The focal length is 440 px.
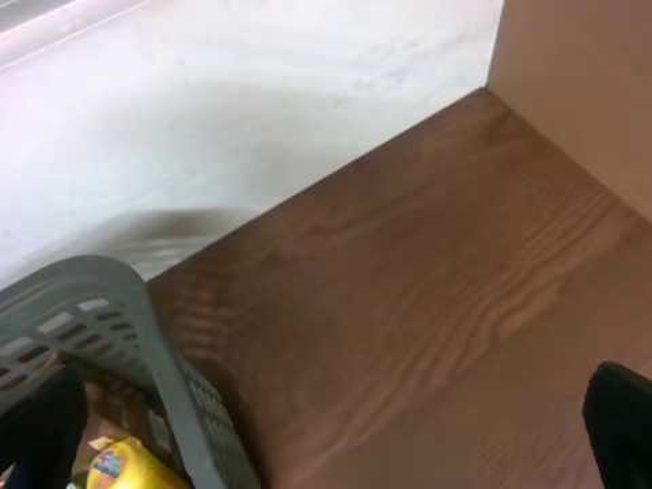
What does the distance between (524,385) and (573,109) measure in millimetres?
383

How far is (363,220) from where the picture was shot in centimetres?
66.1

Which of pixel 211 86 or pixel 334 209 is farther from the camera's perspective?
pixel 334 209

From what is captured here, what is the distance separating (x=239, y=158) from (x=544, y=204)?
436mm

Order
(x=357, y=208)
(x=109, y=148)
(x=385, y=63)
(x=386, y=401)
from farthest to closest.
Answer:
(x=357, y=208) → (x=385, y=63) → (x=386, y=401) → (x=109, y=148)

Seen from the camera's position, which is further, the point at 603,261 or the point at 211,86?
the point at 603,261

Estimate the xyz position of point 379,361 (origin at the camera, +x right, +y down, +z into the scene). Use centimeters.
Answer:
(6.9, 14.9, 55.9)

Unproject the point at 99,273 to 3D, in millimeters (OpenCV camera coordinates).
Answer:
(-182, 23, 361)

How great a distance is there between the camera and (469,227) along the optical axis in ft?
2.057

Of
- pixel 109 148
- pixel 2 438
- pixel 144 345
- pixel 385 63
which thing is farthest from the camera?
pixel 385 63

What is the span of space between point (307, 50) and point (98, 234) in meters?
0.346

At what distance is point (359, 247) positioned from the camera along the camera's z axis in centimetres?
64.1

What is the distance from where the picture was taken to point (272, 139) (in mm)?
595

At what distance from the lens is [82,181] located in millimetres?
499

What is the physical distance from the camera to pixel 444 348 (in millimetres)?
552

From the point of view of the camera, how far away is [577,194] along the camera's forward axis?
0.622 m

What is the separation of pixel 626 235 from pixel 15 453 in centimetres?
68.7

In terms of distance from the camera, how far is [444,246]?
619 mm

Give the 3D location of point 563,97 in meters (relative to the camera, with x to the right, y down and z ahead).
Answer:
(0.336, -0.209, 0.605)

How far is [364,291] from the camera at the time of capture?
1.996 feet

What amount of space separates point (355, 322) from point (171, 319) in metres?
0.264

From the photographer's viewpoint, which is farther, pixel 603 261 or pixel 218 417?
pixel 603 261

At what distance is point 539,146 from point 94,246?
65.9 centimetres
